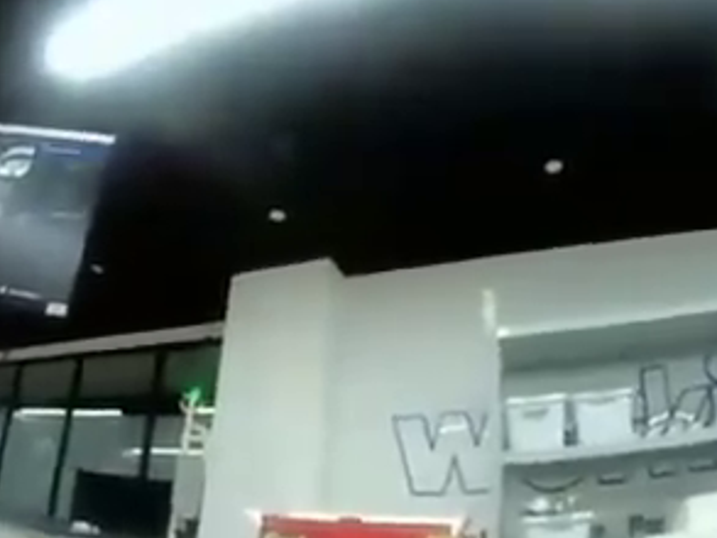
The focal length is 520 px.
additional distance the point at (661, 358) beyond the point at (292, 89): 1.1 feet
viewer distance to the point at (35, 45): 5.6 feet
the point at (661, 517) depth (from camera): 6.7 feet
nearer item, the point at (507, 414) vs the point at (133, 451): The point at (507, 414)
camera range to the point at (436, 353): 9.4 feet
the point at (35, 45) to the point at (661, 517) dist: 11.8 feet
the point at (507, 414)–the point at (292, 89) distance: 5.4 feet
